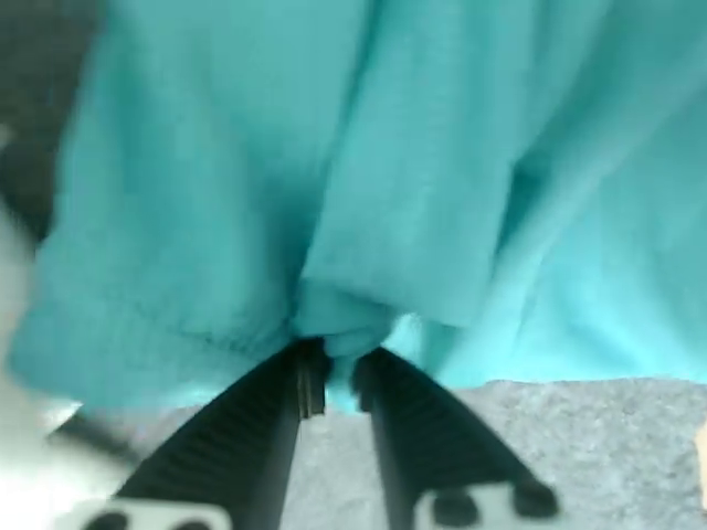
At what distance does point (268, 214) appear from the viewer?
0.360ft

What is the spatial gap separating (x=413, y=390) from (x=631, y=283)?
71 millimetres

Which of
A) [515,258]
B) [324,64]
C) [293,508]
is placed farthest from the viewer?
[293,508]

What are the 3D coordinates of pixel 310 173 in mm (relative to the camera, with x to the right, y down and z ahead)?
(-9, -20, 108)

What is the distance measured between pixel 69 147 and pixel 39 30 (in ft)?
0.07

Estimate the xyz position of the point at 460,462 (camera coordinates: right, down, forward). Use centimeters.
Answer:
(1.9, 3.4, 8.7)

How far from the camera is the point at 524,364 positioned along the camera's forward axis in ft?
0.47

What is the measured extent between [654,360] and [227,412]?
120mm

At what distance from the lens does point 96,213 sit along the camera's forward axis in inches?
4.06

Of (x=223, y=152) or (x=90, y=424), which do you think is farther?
(x=90, y=424)

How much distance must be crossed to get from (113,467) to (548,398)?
137 mm

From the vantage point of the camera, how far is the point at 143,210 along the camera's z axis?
0.345ft

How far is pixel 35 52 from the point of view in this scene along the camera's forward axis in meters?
0.10

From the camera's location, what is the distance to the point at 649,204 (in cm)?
12.8

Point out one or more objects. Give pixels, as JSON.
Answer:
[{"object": "teal shirt", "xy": [442, 166]}]

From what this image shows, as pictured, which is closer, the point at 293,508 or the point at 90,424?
the point at 90,424

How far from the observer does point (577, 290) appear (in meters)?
0.14

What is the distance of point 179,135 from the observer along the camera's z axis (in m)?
0.10
